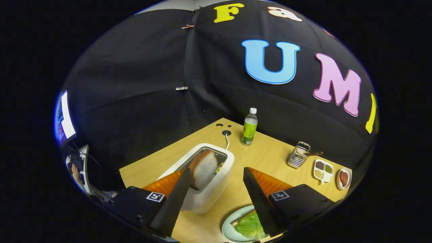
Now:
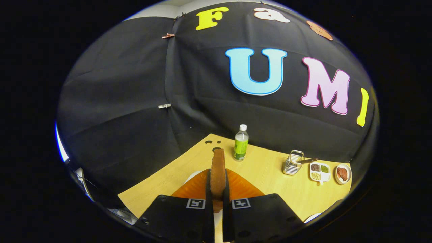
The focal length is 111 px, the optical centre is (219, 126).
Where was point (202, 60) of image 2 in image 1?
[220, 48]
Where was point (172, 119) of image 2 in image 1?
[188, 101]
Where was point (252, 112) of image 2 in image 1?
[264, 100]
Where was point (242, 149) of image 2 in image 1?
[250, 133]
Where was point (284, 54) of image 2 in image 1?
[297, 48]
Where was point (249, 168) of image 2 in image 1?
[254, 153]
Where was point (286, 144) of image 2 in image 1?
[294, 137]
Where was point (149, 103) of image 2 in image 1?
[166, 85]
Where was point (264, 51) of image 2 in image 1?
[278, 44]
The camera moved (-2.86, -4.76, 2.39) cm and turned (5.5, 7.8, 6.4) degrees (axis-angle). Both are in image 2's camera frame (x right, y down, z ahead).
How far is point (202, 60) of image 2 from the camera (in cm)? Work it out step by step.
Same point in image 1: (220, 48)
Lens distortion: too large to triangulate
Estimated depth ≈ 62.0 cm
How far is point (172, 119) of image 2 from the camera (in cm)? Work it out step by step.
Same point in image 1: (188, 101)
Lens distortion: too large to triangulate
Estimated depth ≈ 87.0 cm
